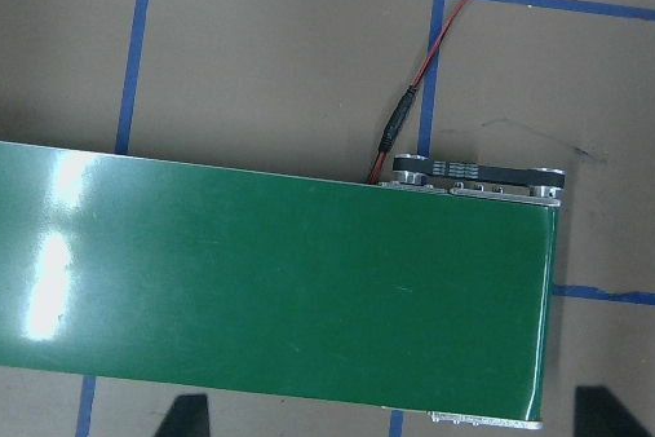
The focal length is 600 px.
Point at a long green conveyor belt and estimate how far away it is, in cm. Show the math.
Location: (76, 261)
Endpoints: (220, 387), (244, 172)
Size in the image = sqrt((244 - 220)^2 + (387 - 172)^2) = 216 px
Actual size: about 14.8 cm
Depth = focal length * actual size / size in the image = 600 * 14.8 / 216 = 41.1 cm
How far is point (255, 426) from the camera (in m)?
0.471
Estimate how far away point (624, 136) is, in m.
0.498
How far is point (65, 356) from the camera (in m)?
0.405
